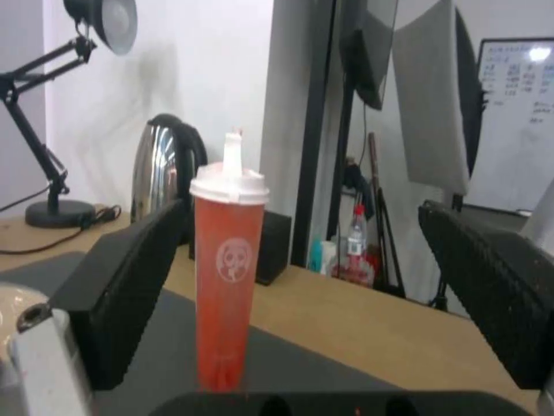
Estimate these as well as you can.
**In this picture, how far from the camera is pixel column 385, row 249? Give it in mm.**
2401

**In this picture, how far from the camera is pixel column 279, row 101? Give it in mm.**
754

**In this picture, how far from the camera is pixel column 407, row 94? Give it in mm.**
1558

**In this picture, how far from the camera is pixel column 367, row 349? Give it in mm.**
443

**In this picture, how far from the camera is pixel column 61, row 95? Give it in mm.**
954

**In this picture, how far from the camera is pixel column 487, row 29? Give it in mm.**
1985

